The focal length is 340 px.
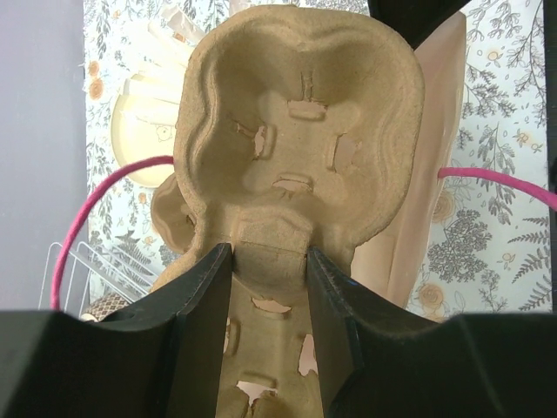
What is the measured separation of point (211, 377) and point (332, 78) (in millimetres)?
137

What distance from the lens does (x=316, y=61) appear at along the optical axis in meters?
0.154

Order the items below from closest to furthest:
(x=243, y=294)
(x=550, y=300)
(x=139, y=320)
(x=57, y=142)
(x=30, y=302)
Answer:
(x=139, y=320) < (x=243, y=294) < (x=550, y=300) < (x=30, y=302) < (x=57, y=142)

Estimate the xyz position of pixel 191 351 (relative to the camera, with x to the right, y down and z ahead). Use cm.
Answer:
(-1.8, 3.0, 7.4)

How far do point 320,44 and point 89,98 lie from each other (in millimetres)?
631

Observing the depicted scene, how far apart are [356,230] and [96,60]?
67.7 cm

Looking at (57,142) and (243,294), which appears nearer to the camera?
(243,294)

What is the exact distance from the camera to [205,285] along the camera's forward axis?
97 mm

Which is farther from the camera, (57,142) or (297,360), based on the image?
(57,142)

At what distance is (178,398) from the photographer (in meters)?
0.070

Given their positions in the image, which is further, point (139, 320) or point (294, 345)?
point (294, 345)

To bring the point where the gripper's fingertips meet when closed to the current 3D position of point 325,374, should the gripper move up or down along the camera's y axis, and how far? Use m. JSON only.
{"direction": "down", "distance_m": 0.027}

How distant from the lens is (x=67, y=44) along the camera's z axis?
63.2cm

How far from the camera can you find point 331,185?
0.582ft

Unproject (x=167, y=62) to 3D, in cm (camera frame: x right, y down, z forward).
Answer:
(-9.7, -14.0, 31.7)

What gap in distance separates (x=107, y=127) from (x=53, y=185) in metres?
0.141

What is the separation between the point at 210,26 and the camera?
1.720 ft

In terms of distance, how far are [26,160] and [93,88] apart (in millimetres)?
179

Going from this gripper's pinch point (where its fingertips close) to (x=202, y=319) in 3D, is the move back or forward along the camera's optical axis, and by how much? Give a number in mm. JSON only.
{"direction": "back", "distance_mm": 65}

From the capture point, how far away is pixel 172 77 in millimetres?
332

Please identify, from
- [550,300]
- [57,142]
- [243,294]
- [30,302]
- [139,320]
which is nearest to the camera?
[139,320]

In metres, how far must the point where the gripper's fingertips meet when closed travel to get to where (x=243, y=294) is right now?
0.031

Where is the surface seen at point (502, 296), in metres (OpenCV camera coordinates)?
(0.251, 0.092, 0.367)

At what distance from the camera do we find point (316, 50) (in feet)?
0.487

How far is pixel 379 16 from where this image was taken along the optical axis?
146 millimetres

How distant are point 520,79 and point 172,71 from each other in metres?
0.362

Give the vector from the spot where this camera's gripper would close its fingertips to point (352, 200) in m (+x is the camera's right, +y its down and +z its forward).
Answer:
(0.040, -0.023, 0.012)
